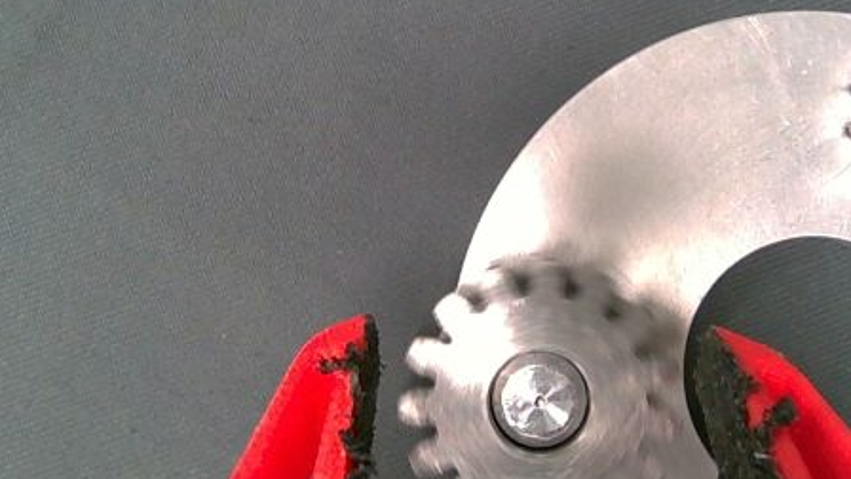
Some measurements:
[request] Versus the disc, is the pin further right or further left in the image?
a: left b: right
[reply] a
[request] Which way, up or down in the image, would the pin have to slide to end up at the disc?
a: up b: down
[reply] a
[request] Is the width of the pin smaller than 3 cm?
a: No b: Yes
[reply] b
